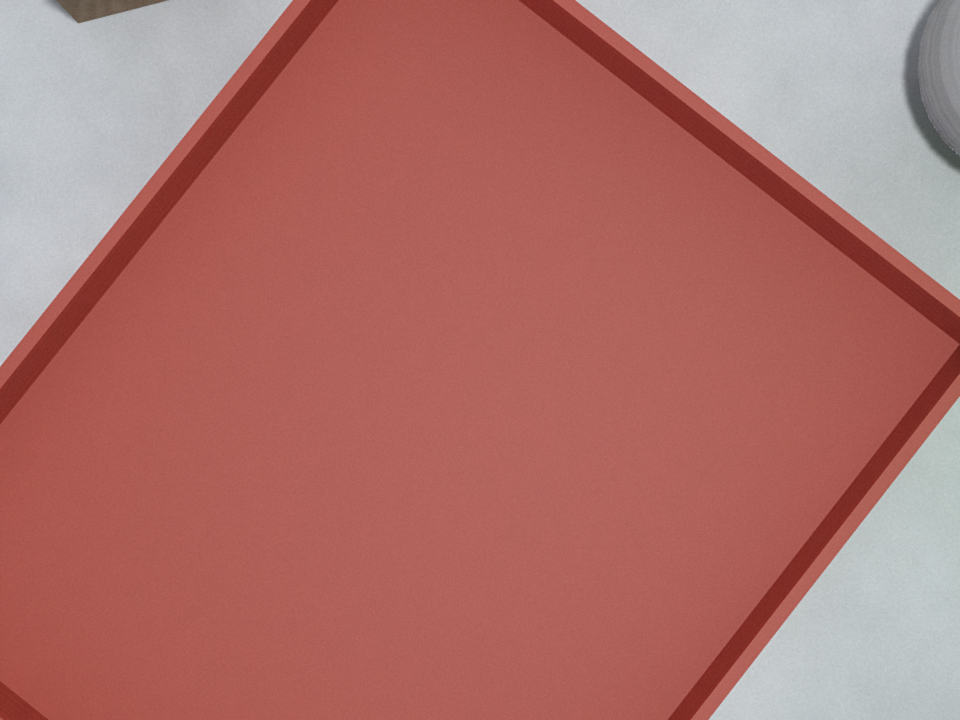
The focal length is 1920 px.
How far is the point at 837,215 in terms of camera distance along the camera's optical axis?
0.463 metres

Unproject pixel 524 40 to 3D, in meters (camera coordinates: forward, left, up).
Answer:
(0.491, -0.011, 0.082)

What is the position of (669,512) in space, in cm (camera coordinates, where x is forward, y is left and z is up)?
(48.6, -4.8, -3.9)

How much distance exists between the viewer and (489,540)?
48.6 cm

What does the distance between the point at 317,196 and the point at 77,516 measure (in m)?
0.101

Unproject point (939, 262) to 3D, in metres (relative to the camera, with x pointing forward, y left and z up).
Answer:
(0.492, -0.117, 0.025)

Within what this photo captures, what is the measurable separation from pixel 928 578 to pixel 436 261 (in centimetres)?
14.9

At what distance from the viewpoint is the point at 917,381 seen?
487 mm

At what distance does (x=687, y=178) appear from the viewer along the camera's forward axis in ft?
1.606

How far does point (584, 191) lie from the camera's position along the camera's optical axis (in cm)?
48.9

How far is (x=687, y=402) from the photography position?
0.487 m

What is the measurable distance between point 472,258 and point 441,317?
17 mm

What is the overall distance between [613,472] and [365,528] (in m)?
0.064

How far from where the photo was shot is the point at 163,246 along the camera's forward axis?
0.489 metres

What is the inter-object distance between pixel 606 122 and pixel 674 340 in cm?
5.8

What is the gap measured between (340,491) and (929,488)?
15.0 cm

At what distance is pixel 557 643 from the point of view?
0.484 meters

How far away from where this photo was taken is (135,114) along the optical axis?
49.4 centimetres
